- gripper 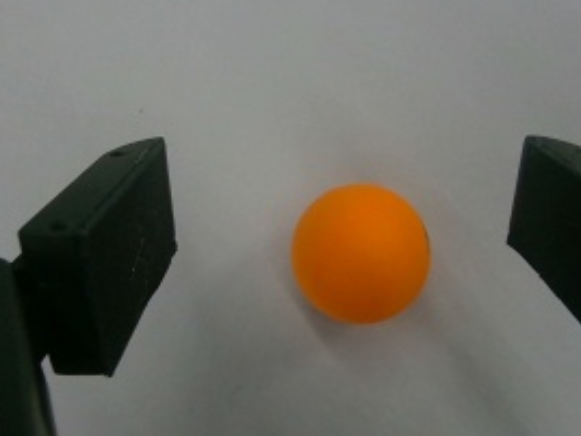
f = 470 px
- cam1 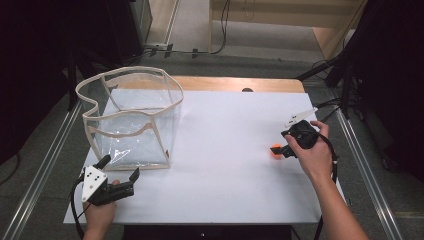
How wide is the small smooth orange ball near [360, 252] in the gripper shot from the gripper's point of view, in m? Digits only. 0.038
